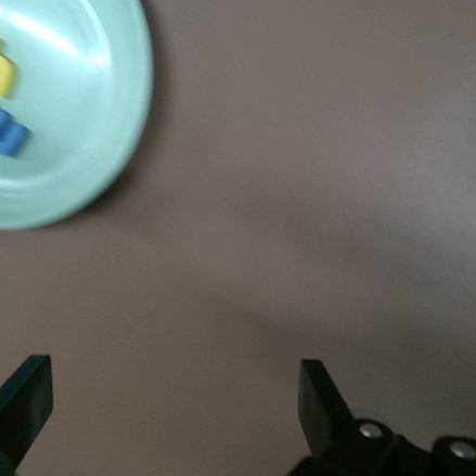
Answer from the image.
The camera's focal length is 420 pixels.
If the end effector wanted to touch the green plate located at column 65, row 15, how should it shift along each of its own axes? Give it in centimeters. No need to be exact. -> left: 7, up: 18, forward: 11
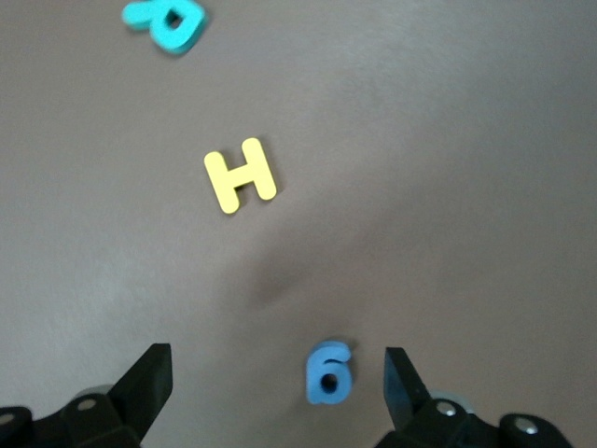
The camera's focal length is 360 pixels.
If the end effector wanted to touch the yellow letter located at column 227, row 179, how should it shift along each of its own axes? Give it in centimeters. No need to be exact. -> left: 3, up: 8, forward: 3
